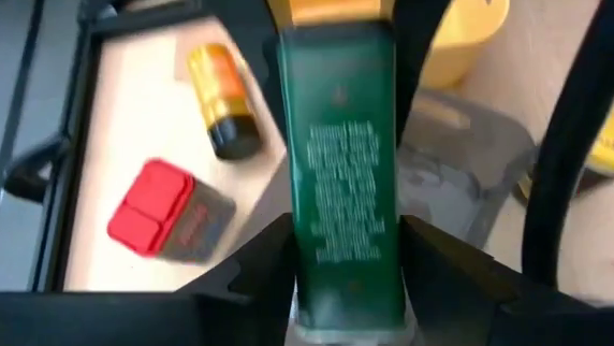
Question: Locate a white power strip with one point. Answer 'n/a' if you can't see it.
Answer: n/a

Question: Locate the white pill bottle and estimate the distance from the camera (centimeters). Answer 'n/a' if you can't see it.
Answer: n/a

